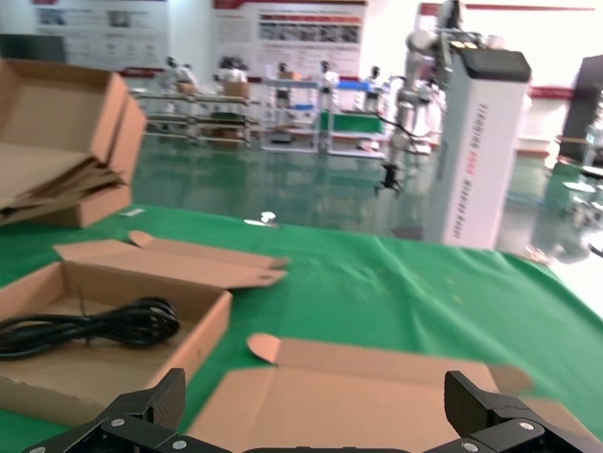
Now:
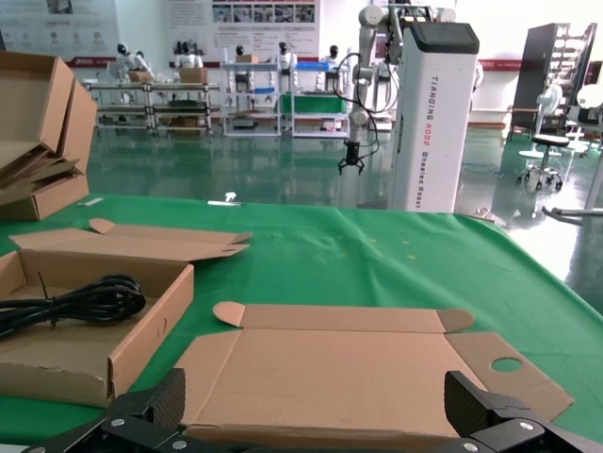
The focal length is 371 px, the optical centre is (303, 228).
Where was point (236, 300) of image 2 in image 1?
[270, 332]
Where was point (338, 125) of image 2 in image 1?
[375, 144]
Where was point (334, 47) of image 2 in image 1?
[375, 68]
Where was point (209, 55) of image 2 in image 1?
[252, 70]
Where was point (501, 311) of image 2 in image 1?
[561, 373]
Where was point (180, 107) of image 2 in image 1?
[221, 118]
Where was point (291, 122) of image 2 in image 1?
[328, 139]
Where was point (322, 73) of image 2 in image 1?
[362, 92]
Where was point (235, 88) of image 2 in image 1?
[275, 103]
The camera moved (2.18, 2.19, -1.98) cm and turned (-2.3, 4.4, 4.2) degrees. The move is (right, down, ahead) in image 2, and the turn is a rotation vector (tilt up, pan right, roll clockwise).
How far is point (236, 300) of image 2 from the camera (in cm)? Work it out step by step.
In image 1: (270, 332)
Lens distortion: small
Without the rotation = (270, 332) rotated by (2.3, -4.4, -4.2) degrees = (249, 320)
Parallax in y = 320 - 300 = 20 px
Pixels from centre = 320 - 228 = 92 px
Depth = (focal length * move down - pixels from centre * move ahead) / parallax = (371 * 2.19 - 92 * (-1.98)) / 20 = (812.49 - (-182.16)) / 20 = 994.65 / 20 = 49.7 cm
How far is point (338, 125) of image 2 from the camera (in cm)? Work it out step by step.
In image 1: (375, 144)
Lens distortion: small
Without the rotation = (375, 144) rotated by (2.3, -4.4, -4.2) degrees = (340, 125)
Parallax in x = 340 - 338 = 2 px, too small to triangulate
Estimated depth ~ 553.4 cm
